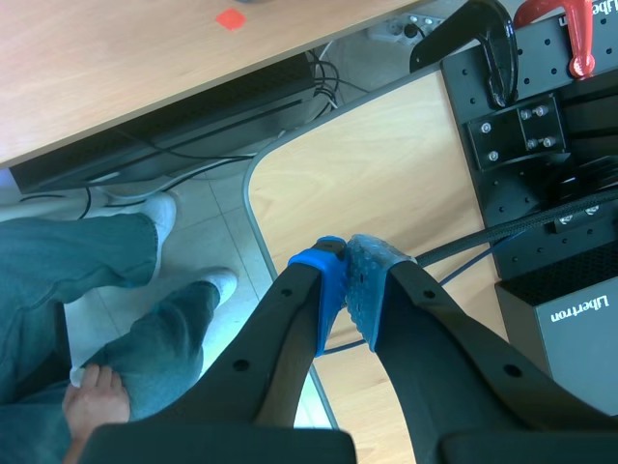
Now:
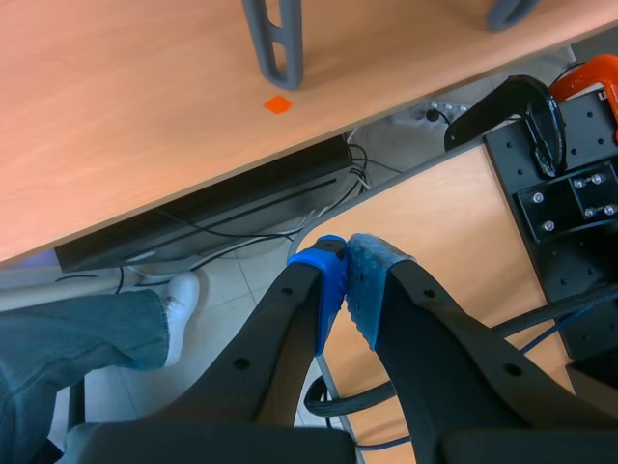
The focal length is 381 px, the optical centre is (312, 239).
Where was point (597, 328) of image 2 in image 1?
[526, 251]
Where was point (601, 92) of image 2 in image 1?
[561, 17]
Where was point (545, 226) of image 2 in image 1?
[489, 156]
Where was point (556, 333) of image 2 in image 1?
[490, 255]
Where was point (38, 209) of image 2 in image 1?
out of view
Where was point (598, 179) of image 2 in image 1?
[541, 111]
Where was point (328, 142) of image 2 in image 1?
[289, 61]
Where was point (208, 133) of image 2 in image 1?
[158, 49]
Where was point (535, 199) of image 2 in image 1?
[483, 129]
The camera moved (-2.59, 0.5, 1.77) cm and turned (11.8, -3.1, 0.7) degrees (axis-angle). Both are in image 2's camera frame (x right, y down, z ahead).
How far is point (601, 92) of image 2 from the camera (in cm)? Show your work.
Same point in image 1: (561, 17)
Lens distortion: small
Without the rotation = (561, 17) rotated by (-11.8, 3.1, -0.7) degrees = (564, 104)
Disparity in x = 564 - 601 = -37 px
Pixels from centre = 564 - 312 = 252 px
Depth = (focal length * move right - pixels from centre * move ahead) / disparity = (381 * (-2.59) - 252 * 1.77) / (-37) = (-986.79 - 446.04) / (-37) = -1432.83 / (-37) = 38.7 cm
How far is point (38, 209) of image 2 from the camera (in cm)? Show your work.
Same point in image 1: out of view, so can't triangulate
Depth by eye ≈ 40.2 cm
